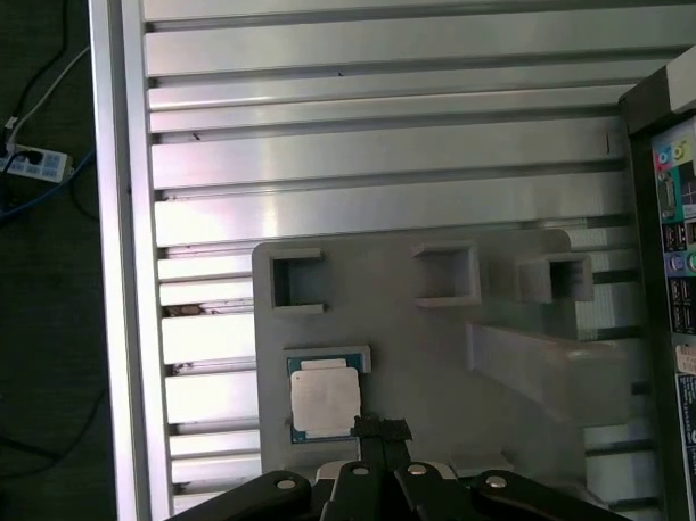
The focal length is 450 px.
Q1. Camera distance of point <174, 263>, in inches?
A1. Around 12.1 inches.

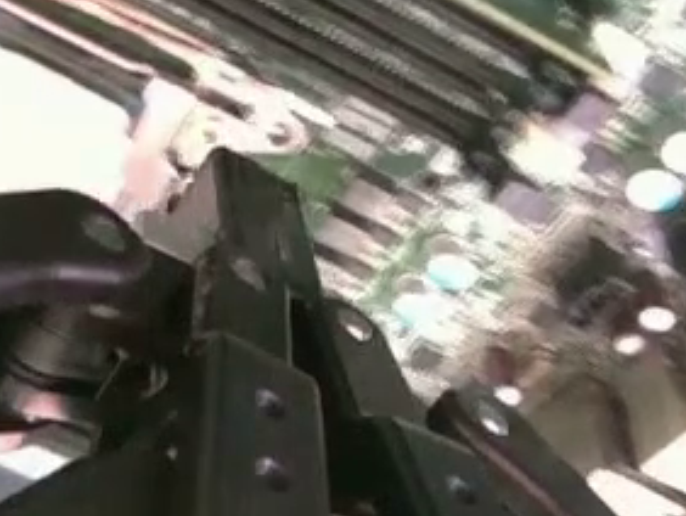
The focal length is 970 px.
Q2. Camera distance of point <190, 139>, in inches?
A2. Around 7.5 inches.

